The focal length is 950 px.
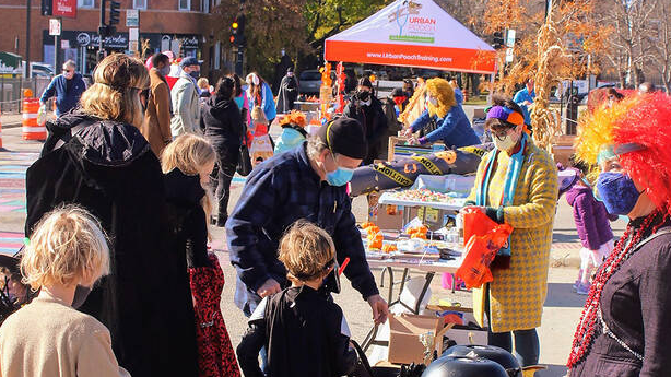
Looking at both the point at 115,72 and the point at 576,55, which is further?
the point at 576,55

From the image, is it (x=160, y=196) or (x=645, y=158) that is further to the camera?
(x=160, y=196)

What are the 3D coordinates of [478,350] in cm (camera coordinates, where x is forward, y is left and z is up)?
(457, -69, -78)

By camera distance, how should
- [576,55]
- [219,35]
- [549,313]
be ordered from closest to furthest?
[549,313]
[576,55]
[219,35]

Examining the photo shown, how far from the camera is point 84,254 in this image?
10.2 feet

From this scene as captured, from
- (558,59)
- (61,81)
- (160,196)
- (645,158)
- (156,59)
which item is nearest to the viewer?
(645,158)

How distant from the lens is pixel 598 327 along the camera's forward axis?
3259 mm

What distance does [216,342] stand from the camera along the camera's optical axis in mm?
4874

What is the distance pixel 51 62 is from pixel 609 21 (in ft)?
123

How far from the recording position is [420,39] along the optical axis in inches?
718

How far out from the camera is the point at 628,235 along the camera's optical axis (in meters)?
3.28

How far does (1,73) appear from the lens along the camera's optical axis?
48.1 meters

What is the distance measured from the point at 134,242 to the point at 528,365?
2729mm

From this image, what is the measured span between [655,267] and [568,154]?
9592mm

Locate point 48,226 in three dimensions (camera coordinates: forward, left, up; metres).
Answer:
(3.12, 0.94, -0.12)

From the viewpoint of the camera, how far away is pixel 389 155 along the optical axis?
15.1 meters

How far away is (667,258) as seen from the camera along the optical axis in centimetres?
300

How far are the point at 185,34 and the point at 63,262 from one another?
177 feet

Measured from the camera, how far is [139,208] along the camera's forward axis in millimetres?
3967

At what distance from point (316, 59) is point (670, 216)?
65.3 meters

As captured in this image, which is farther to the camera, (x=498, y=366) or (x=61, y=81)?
(x=61, y=81)

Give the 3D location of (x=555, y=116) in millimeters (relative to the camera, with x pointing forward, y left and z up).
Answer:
(13526, -3170, 1038)

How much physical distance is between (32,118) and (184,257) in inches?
795
